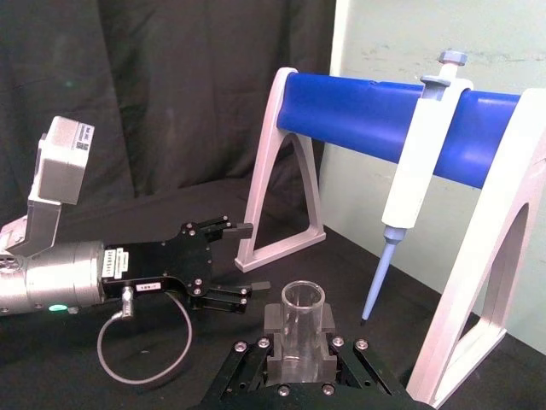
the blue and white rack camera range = 9.6 inches
